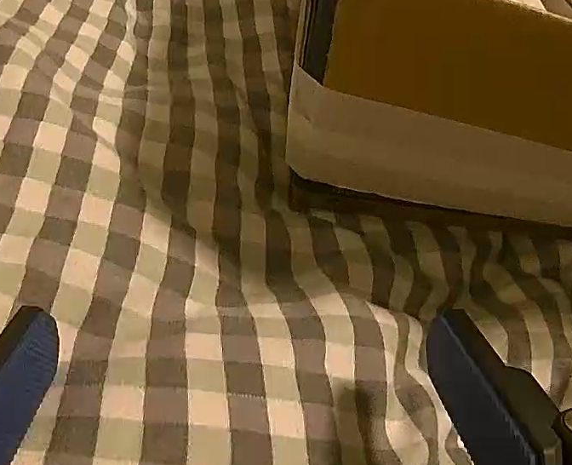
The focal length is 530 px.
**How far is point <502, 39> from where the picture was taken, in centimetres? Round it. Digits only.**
11

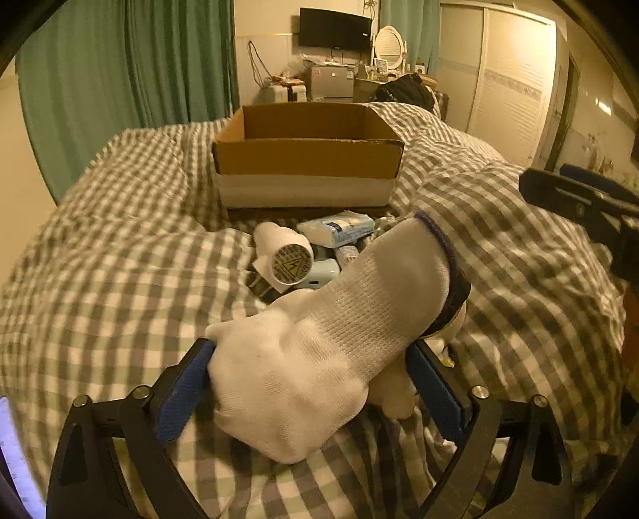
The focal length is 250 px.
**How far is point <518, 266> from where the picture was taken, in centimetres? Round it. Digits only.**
13

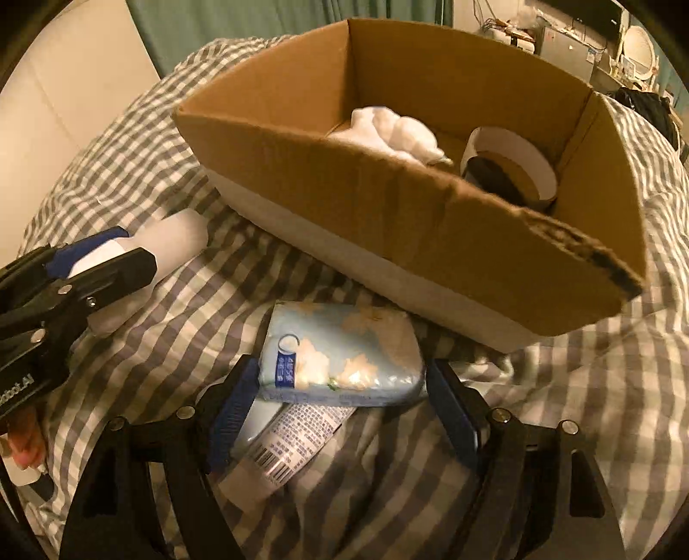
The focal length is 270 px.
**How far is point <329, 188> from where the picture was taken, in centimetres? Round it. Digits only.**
8

